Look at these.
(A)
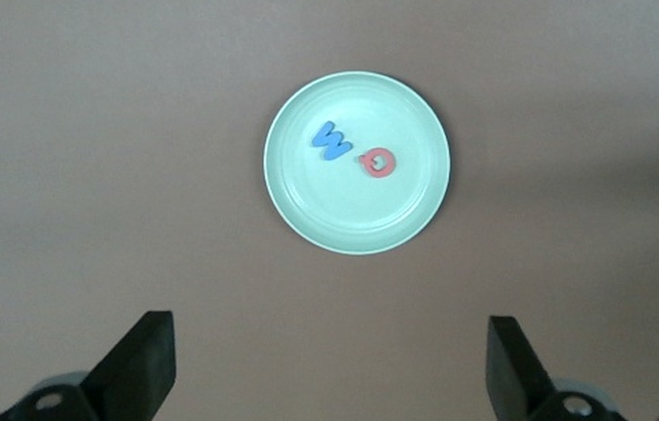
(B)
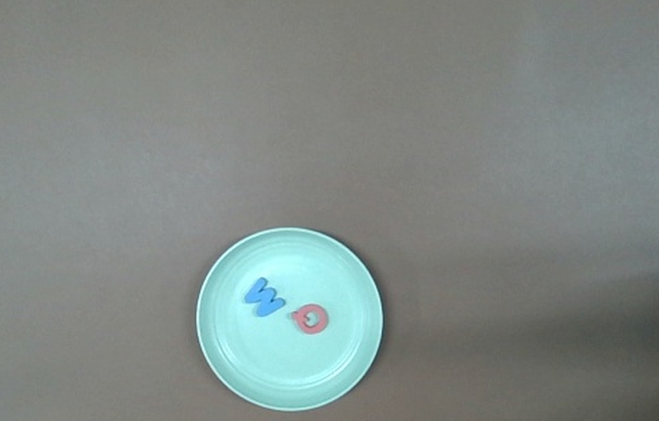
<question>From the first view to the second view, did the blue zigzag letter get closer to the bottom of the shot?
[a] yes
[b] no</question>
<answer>a</answer>
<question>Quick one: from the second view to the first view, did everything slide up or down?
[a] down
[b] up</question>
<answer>b</answer>
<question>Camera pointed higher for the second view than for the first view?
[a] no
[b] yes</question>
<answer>b</answer>
